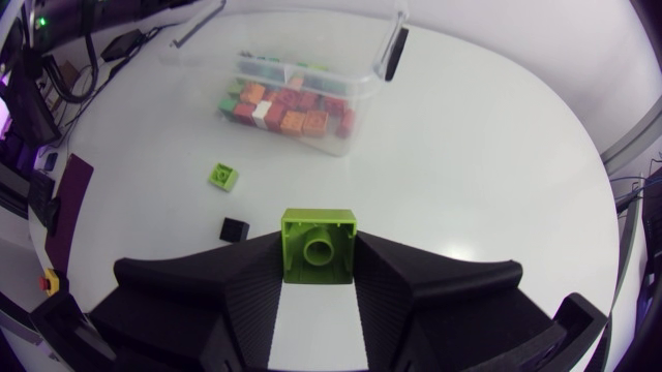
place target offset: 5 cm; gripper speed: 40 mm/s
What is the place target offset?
5 cm
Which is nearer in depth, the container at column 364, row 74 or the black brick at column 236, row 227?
That would be the container.
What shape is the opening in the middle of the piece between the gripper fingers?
Round
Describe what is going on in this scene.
A gripper with black fingers is holding a green toy brick above a white table. A clear plastic container of colourful bricks sits on the table, with a couple of loose bricks nearby. Cables and other equipment are visible around the edges.
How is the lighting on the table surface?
The table is brightly lit, with a shiny glare spot on its surface.
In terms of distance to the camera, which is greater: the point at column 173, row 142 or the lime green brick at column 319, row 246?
The point at column 173, row 142, by depth.
